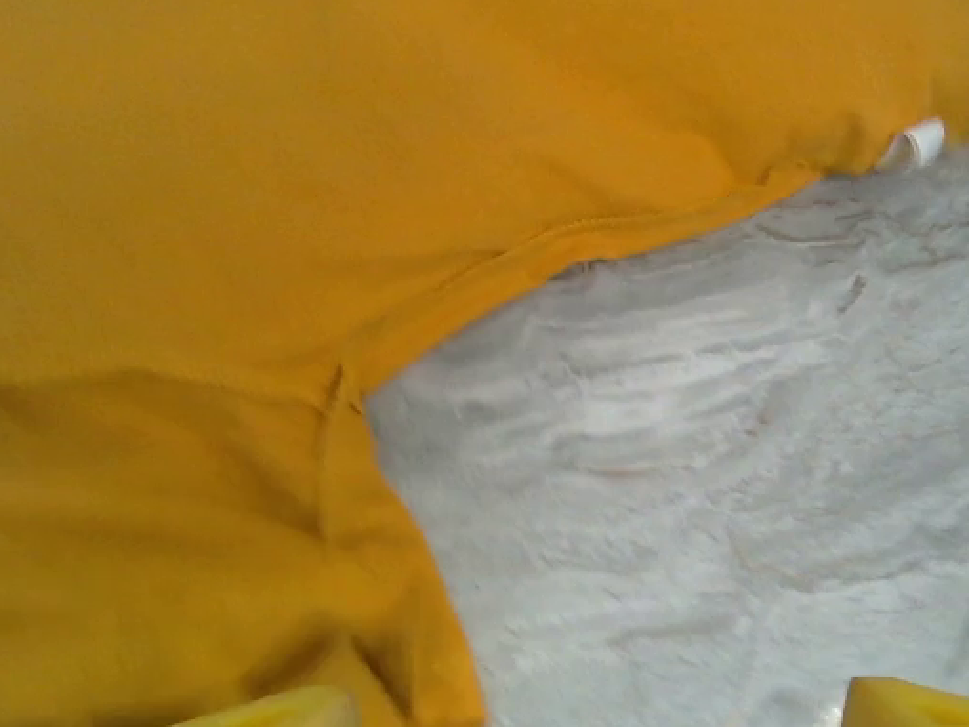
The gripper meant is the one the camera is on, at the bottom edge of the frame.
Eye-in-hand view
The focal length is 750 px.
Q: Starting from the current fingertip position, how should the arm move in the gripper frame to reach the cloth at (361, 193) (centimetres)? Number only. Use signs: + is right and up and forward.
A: -7.3, +4.1, +17.4
